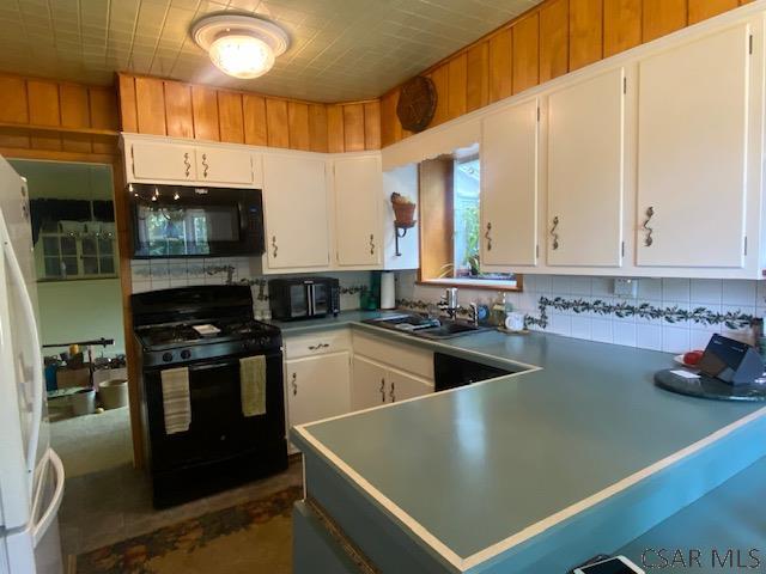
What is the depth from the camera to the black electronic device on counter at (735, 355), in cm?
140.9
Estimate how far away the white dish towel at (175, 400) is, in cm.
243.0
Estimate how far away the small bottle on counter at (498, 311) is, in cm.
264.6
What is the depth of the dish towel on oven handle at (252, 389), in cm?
264.5
